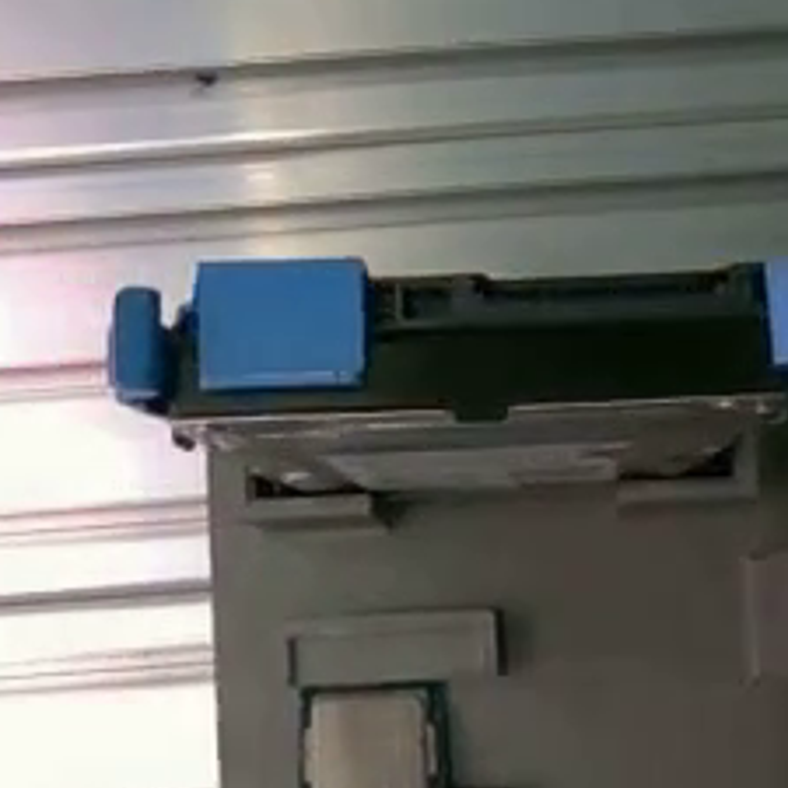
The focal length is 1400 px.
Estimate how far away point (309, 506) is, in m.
0.336
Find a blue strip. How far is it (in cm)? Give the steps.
Location: (278, 323)
Edges: (194, 325), (365, 325)
Size in the image = 365 − 194 = 171 px
Physical size ≈ 2.7 cm
Depth = focal length × physical size / size in the image = 1400 × 2.7 / 171 = 22.1 cm
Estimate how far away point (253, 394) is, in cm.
22.1
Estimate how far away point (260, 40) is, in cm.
38.4
